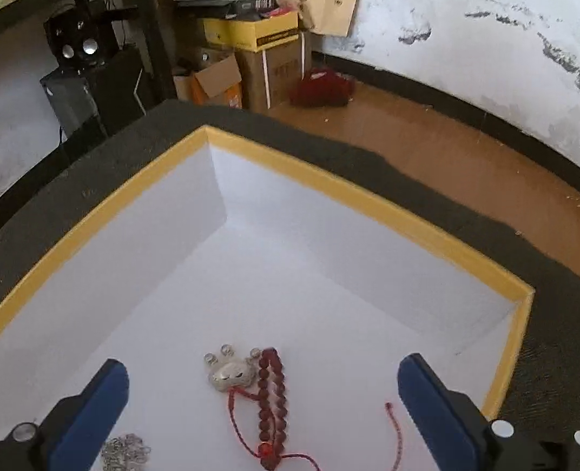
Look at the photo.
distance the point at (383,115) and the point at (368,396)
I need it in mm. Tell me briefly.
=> roughly 1287 millimetres
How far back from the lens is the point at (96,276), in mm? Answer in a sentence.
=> It's roughly 203 millimetres from the lens.
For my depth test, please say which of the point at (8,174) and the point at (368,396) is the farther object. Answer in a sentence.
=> That's the point at (8,174).
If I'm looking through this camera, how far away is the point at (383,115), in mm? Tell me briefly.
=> Somewhere near 1287 millimetres.
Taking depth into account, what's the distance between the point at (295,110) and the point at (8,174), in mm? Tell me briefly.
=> Straight line: 1178 millimetres.
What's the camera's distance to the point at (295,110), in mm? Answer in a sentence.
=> That's 1299 millimetres.
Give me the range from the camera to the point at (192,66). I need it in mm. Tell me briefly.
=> Depth: 1129 millimetres.
